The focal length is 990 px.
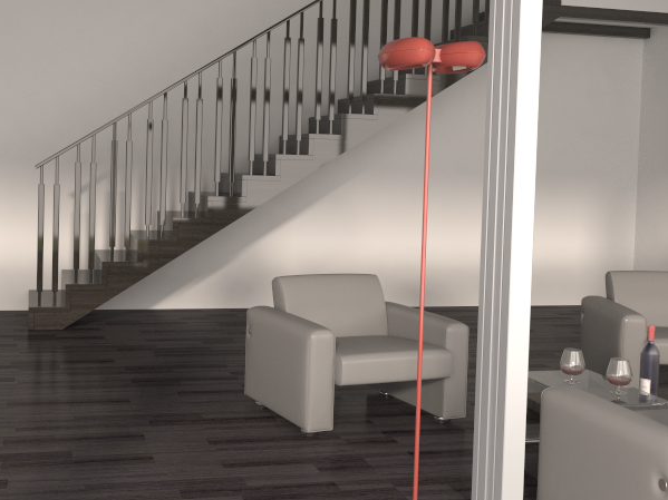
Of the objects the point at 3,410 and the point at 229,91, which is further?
the point at 229,91

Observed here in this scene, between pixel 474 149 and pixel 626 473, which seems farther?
pixel 474 149

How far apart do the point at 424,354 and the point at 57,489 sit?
1964 millimetres

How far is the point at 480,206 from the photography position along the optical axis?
966cm

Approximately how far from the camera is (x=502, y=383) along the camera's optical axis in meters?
2.34

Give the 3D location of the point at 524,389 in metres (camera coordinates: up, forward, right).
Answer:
(-0.32, 2.34, 0.44)

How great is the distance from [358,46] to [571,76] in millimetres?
2228

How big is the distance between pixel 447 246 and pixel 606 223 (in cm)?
173

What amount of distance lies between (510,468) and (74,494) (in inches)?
87.3

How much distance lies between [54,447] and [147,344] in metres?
2.57

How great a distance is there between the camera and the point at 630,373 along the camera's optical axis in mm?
4555

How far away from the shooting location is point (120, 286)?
7.72 metres

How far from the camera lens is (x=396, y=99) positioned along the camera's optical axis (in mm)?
8255

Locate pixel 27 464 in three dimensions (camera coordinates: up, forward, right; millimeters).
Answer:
(-940, 4304, -1341)

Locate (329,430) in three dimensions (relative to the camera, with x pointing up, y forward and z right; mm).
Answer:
(-914, 5070, -26)

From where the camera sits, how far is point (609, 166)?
395 inches

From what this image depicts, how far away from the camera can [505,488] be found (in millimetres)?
2345

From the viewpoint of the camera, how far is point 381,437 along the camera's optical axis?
4.99 metres

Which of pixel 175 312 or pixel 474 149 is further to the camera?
pixel 474 149

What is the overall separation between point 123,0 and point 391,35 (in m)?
2.51

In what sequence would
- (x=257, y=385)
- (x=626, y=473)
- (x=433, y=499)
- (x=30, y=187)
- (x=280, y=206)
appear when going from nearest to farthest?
(x=626, y=473), (x=433, y=499), (x=257, y=385), (x=30, y=187), (x=280, y=206)

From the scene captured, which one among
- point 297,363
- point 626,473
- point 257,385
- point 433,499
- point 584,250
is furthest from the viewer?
point 584,250

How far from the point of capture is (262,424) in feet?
16.8
